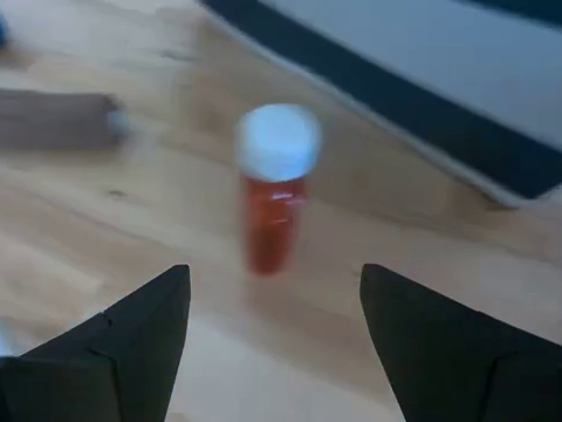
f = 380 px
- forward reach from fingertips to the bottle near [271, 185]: 6.2 centimetres.
